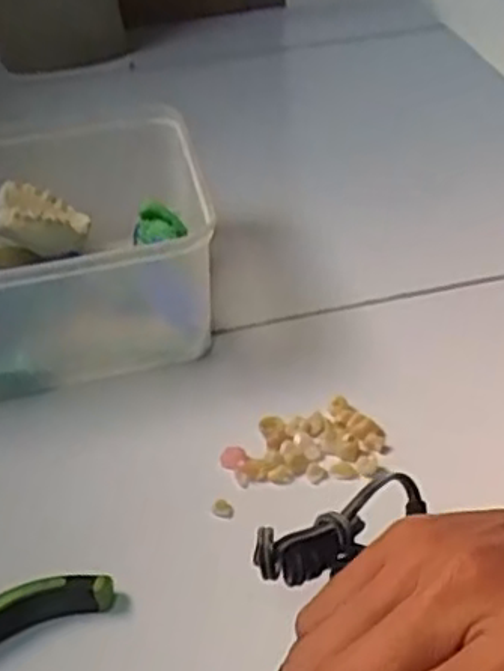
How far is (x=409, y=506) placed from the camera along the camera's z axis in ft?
1.11

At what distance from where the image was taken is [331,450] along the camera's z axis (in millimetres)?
386

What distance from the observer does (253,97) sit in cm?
98.9

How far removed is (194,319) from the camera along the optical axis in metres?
0.44

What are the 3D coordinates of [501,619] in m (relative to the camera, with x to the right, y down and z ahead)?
(0.064, 0.072, 0.213)

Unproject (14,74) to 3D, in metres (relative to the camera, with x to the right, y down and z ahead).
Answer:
(-0.188, -0.204, 0.781)

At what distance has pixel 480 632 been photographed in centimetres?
21.5

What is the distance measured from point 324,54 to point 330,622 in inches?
28.76

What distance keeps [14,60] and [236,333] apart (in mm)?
416

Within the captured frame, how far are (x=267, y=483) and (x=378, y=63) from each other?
619mm

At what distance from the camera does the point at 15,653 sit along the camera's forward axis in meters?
0.32

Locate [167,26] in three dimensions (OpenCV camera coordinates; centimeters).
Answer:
(-7.5, -28.6, 90.8)

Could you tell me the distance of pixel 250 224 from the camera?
552 millimetres

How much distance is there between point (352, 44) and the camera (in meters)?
0.87

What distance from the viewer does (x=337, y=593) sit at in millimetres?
264

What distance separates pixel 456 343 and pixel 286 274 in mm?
104
